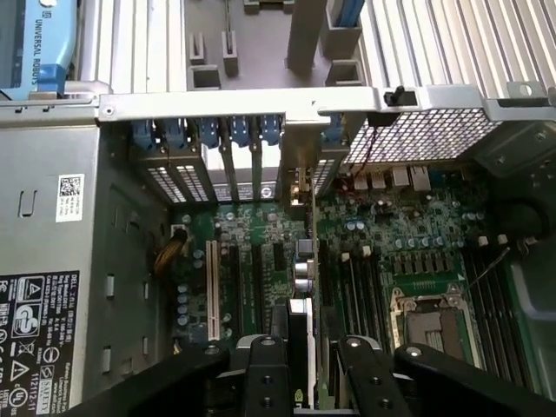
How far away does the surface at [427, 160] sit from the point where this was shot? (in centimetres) roughly 31.7 centimetres
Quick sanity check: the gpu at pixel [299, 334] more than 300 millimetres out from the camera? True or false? false
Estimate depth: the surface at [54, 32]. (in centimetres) roughly 36.4 centimetres
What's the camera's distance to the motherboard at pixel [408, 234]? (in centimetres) roughly 33.6 centimetres
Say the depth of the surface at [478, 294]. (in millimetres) roughly 322 millimetres
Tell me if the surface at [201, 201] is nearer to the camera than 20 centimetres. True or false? false
